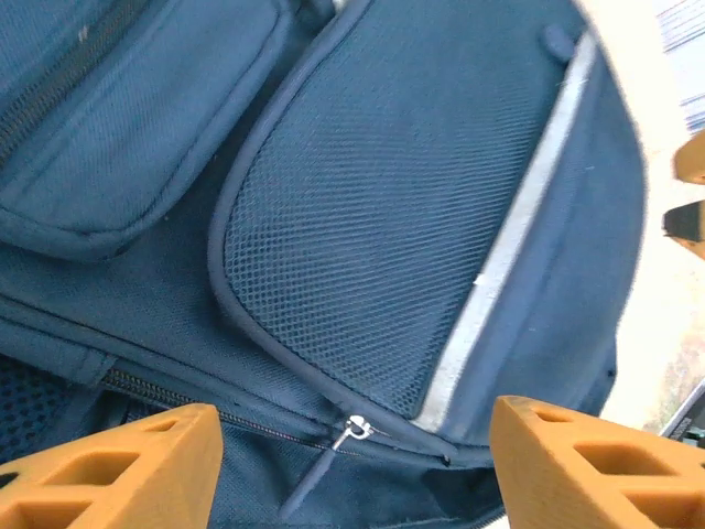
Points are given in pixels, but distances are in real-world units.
Q: Judging from the image, how far is pixel 478,23 from pixel 321,214? Tell me briefly.
A: Approximately 12.3 centimetres.
Q: Judging from the image, how far is pixel 660,421 from pixel 155,126? Tell me briefly.
A: Approximately 47.3 centimetres.
Q: Judging from the image, how far is pixel 398,214 from pixel 686,90? Tell me briefly.
A: Approximately 60.6 centimetres.
